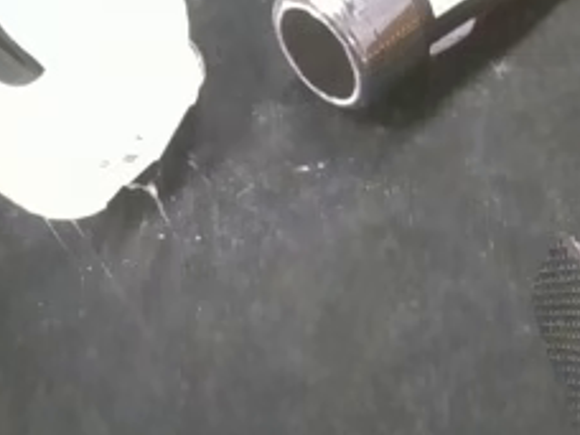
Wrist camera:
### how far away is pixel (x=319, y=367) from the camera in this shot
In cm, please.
26.7 centimeters

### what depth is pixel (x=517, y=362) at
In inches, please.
10.1 inches

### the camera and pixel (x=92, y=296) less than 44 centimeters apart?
Yep

